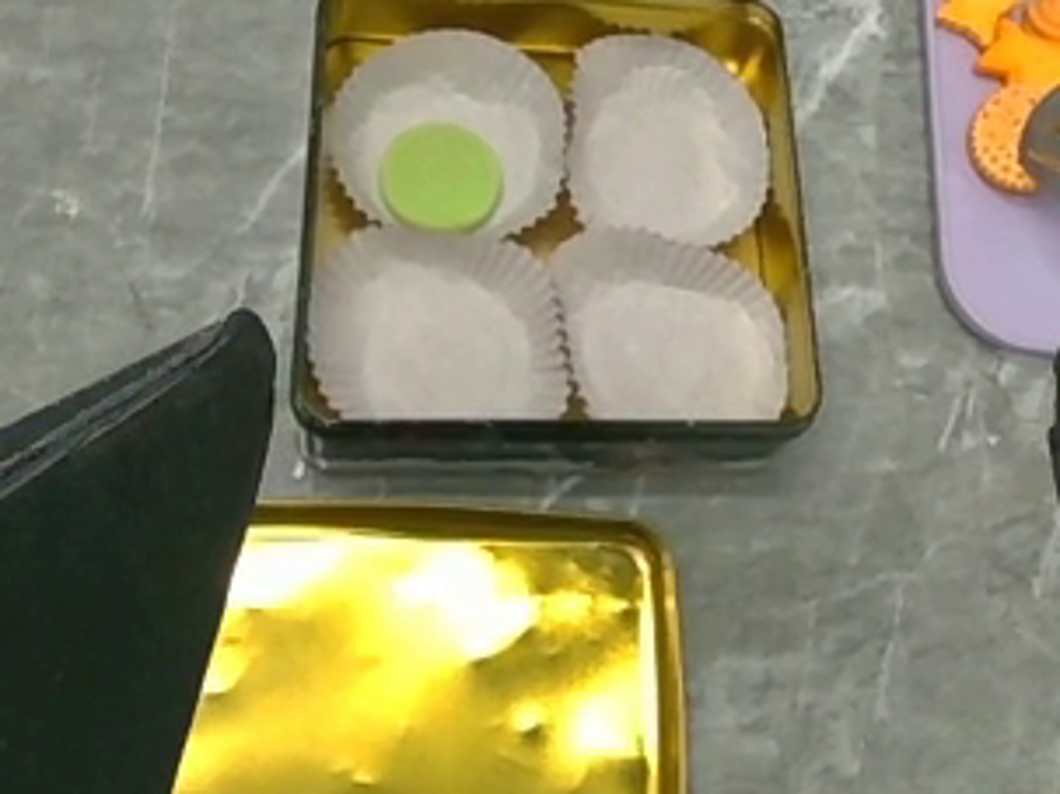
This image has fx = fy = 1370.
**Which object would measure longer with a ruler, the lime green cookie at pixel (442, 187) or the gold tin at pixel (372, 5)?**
the gold tin

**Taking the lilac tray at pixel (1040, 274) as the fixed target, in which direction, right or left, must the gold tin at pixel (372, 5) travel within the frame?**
right

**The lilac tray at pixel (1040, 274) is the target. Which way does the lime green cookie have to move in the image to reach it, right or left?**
right

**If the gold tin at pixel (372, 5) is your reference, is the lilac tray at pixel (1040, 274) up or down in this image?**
down

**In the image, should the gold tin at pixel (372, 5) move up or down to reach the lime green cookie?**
down

